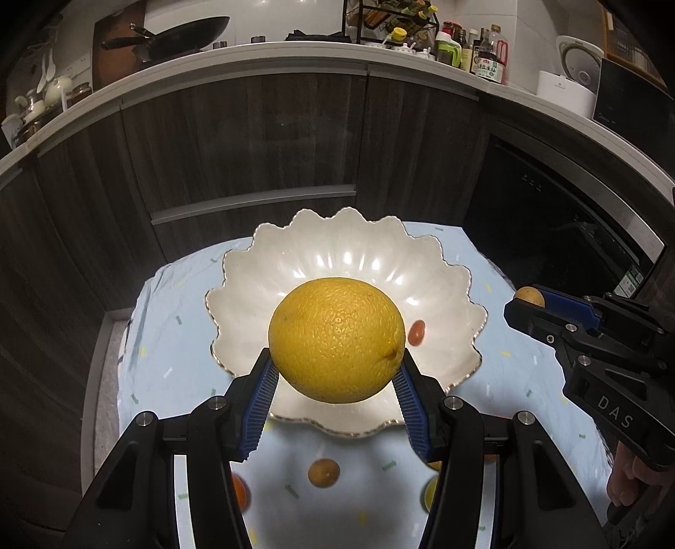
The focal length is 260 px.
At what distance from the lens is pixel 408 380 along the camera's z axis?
0.302ft

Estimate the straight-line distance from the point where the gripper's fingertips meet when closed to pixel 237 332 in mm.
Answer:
145

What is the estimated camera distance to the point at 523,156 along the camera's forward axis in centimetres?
48.3

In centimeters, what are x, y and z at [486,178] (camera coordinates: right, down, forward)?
(46.6, -33.4, 64.5)

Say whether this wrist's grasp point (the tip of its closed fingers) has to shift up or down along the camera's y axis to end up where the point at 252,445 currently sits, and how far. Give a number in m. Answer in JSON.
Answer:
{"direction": "down", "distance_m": 0.017}

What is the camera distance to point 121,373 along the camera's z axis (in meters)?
0.215

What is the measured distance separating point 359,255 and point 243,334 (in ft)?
0.609

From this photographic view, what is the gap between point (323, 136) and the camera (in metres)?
0.553

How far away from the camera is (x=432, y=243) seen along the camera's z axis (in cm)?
31.2

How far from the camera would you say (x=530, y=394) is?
0.751ft

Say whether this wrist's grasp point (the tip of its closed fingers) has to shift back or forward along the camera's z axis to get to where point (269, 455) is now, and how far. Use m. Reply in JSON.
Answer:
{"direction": "forward", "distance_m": 0.062}

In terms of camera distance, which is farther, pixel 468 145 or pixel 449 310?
pixel 468 145

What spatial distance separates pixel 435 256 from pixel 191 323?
31.4 cm

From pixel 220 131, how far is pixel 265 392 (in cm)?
59.6

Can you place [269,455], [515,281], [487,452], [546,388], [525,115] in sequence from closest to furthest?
[487,452], [269,455], [546,388], [525,115], [515,281]

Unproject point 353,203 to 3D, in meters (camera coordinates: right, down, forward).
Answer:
(0.053, -0.241, 0.716)

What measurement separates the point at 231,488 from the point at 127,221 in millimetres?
772

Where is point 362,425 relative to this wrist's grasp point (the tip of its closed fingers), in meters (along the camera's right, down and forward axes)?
(0.021, 0.068, 0.042)

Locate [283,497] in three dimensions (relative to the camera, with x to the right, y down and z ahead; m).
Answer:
(-0.044, 0.180, 0.165)

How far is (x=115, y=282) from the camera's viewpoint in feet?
2.135

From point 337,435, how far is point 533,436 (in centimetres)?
13.1

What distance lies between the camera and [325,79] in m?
0.443

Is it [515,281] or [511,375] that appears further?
[515,281]

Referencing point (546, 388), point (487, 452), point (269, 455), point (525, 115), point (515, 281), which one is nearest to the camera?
point (487, 452)

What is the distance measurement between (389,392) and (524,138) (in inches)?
27.57

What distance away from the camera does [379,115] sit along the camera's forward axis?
53.8 cm

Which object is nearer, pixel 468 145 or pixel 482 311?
pixel 482 311
